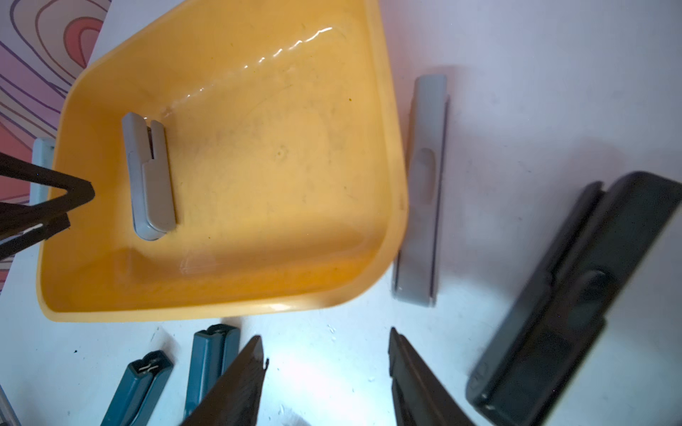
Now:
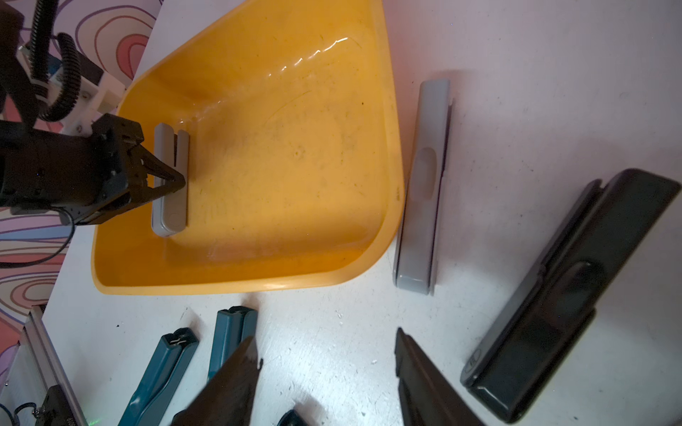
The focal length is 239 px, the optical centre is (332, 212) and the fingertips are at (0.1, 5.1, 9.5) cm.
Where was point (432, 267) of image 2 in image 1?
[434, 277]
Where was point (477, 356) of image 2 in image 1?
[484, 370]
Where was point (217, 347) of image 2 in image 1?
[195, 373]
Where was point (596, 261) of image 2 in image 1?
[606, 269]
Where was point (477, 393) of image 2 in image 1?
[486, 413]
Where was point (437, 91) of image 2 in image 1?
[434, 88]
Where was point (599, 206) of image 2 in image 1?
[606, 210]
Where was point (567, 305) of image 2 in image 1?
[578, 315]
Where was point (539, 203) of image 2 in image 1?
[538, 206]
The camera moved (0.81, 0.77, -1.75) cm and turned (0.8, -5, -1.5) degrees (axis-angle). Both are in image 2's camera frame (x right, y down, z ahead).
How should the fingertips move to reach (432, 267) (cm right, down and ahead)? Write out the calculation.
Match in image 1: (434, 277)
Lens distortion: small
Corrected for the turn = (434, 277) rotated by (-0.8, 5, 1.5) degrees = (458, 287)
Shift in x = 458 - 432 = 26 px
Pixels from centre = 458 - 332 = 126 px
Depth = (focal length * move right - pixels from centre * move ahead) / shift = (239 * 0.81 - 126 * (-1.75)) / 26 = (193.59 - (-220.5)) / 26 = 414.09 / 26 = 15.9 cm
Right of the camera ≈ 6.7 cm
Down from the camera ≈ 3.4 cm
Offset = (right, down, depth) - fingertips = (6.7, 3.4, 15.9) - (0.1, 5.1, 9.5) = (6.6, -1.7, 6.4) cm
Would closing now pinch that exact spot? no
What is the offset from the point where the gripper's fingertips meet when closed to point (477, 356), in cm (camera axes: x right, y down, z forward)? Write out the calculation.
Match in image 1: (484, 370)
Lens distortion: small
Corrected for the turn = (484, 370) rotated by (-0.8, 5, 1.5) degrees = (512, 389)
Shift in x = 512 - 477 = 35 px
Pixels from centre = 512 - 332 = 180 px
Depth = (focal length * move right - pixels from centre * move ahead) / shift = (239 * 0.81 - 180 * (-1.75)) / 35 = (193.59 - (-315)) / 35 = 508.59 / 35 = 14.5 cm
Right of the camera ≈ 8.8 cm
Down from the camera ≈ 8.1 cm
Offset = (right, down, depth) - fingertips = (8.8, 8.1, 14.5) - (0.1, 5.1, 9.5) = (8.7, 3.0, 5.0) cm
Would closing now pinch that exact spot? no
